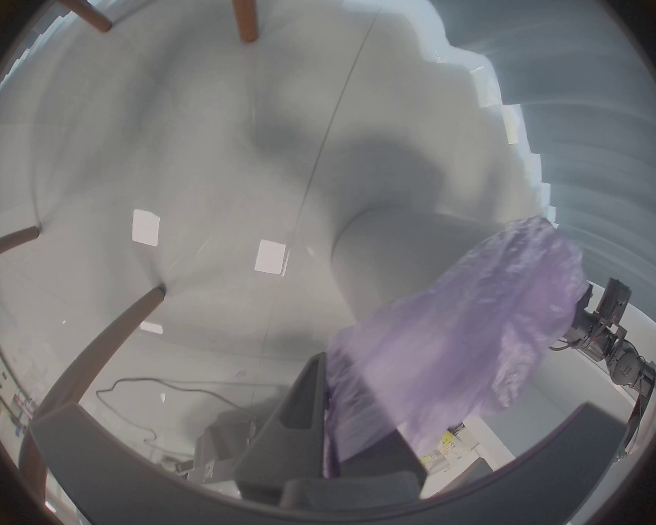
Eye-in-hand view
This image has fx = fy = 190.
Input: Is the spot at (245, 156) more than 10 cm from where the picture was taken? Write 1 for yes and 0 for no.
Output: 1
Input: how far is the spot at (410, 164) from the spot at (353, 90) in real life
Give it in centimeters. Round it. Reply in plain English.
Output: My estimate is 16 cm.
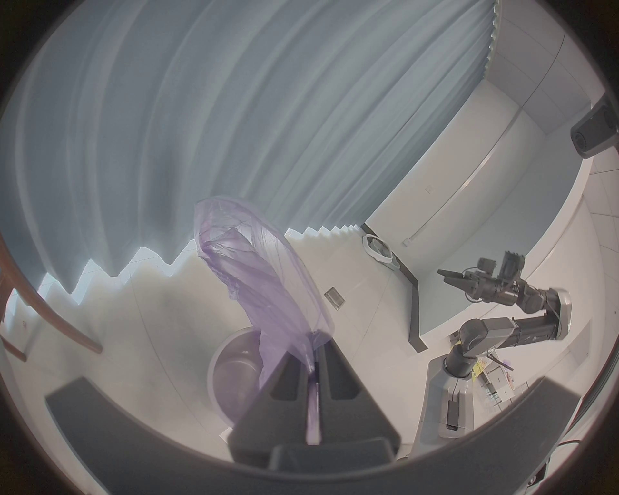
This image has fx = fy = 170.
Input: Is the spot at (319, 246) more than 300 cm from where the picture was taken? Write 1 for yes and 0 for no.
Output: 0
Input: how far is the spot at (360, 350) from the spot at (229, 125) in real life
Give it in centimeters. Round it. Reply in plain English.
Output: My estimate is 107 cm.
